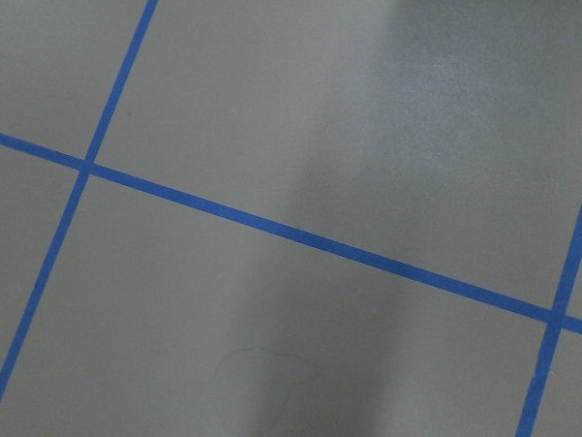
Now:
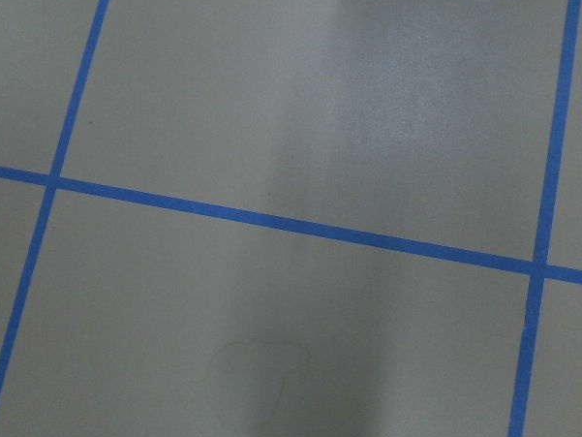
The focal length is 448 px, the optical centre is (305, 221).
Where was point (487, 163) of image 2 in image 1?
[518, 205]
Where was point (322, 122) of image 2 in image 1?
[358, 142]
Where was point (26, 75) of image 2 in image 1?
[72, 58]
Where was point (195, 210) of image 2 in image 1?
[221, 214]
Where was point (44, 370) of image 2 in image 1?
[57, 349]
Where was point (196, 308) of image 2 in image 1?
[210, 310]
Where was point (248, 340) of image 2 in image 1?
[258, 349]
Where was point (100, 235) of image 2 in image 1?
[126, 226]
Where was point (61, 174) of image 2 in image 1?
[95, 161]
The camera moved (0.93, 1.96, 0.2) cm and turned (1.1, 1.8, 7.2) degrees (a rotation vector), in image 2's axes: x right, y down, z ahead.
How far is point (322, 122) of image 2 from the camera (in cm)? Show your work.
Match in image 1: (358, 142)
Lens distortion: small
Corrected for the turn = (358, 142) rotated by (-1.1, -1.8, -7.2) degrees = (334, 146)
Disparity in y = 146 − 122 = 24 px
Pixels from centre = 146 − 221 = -75 px
Depth = (focal length × move down − pixels from centre × move ahead) ÷ disparity = (448 × 1.96 − (-75) × 0.2) ÷ 24 = (878.08 − (-15)) ÷ 24 = 893.08 ÷ 24 = 37.2 cm
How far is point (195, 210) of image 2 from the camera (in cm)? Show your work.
Match in image 1: (221, 214)
Lens distortion: small
Corrected for the turn = (221, 214) rotated by (-1.1, -1.8, -7.2) degrees = (207, 234)
Disparity in y = 234 − 210 = 24 px
Pixels from centre = 234 − 221 = 13 px
Depth = (focal length × move down − pixels from centre × move ahead) ÷ disparity = (448 × 1.96 − 13 × 0.2) ÷ 24 = (878.08 − 2.6) ÷ 24 = 875.48 ÷ 24 = 36.5 cm
